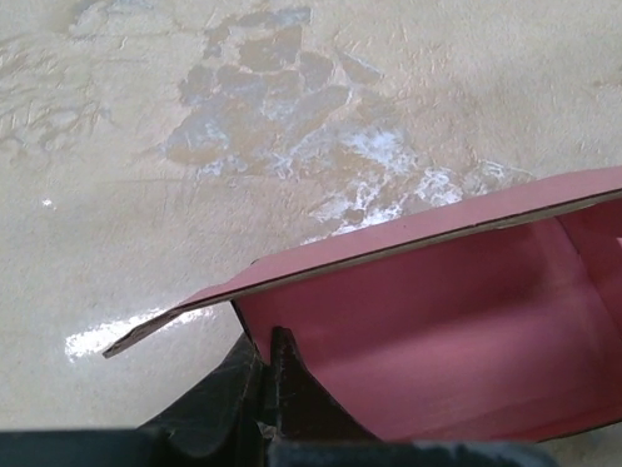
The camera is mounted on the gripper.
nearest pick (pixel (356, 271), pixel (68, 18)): Pixel (356, 271).
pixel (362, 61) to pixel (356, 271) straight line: 92 millimetres.
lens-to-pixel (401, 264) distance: 194 millimetres.
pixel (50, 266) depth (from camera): 201 millimetres.
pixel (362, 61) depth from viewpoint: 215 millimetres.
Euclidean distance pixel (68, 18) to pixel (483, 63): 188 millimetres.
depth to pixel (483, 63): 213 millimetres.
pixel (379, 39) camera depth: 217 millimetres.
